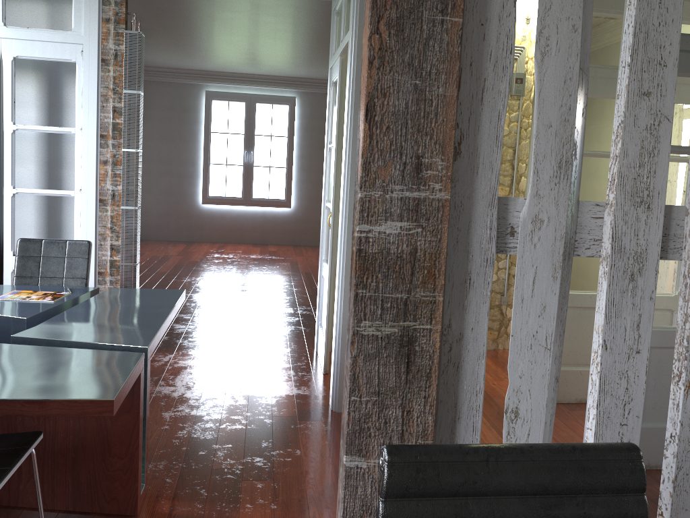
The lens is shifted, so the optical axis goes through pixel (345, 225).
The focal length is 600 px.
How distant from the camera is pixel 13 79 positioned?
4012 mm

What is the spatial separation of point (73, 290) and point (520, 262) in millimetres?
2936

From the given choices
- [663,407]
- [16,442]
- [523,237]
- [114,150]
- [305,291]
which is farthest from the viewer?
[305,291]

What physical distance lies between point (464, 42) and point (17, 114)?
4.17 m

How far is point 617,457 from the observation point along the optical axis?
930mm

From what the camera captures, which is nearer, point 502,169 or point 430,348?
point 430,348

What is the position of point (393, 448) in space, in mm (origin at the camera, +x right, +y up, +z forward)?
(72, -333, 893)

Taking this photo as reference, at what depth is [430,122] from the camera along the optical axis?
1.13 m

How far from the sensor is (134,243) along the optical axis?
13.7 ft

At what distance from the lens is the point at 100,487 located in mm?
2392

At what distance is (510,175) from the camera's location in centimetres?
487

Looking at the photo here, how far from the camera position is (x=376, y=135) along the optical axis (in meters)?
1.12

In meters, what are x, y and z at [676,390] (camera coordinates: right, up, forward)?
(0.73, -0.36, 1.31)

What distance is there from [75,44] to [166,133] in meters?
6.59

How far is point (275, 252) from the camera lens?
9.91 m

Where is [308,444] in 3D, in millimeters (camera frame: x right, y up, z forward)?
(-192, -1139, 3113)

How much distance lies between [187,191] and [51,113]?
20.6 feet

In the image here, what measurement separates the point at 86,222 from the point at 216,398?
156cm

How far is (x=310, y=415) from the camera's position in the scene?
3469mm

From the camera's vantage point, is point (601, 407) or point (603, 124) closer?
point (601, 407)

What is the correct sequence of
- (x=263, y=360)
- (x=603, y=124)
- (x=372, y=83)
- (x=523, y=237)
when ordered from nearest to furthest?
(x=372, y=83), (x=523, y=237), (x=263, y=360), (x=603, y=124)

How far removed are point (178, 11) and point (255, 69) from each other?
3.62 meters

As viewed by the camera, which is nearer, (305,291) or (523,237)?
(523,237)
